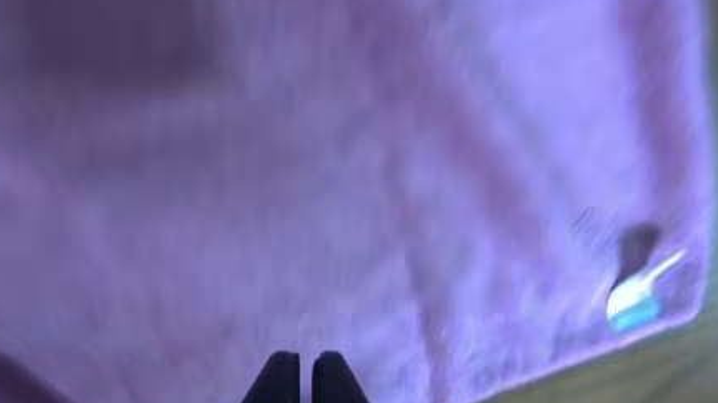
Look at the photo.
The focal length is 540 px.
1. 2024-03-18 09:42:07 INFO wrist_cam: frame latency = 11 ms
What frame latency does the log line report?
The log line reports a frame latency of 11 ms.
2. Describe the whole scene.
A blurry, wrinkled purple cloth fills most of the view, with a strip of a different surface showing past its edge at the lower right. A small shiny white and turquoise object with a dark part beside it is near the cloth's right corner. Two dark gripper tips poke in from the bottom edge.
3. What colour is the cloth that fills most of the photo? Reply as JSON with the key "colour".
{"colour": "purple"}
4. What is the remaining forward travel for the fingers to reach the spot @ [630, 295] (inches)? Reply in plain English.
The approach depth from the fingertips to the spot @ [630, 295] is about 4.3 inches.
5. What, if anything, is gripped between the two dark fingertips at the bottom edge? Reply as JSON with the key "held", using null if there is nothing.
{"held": null}
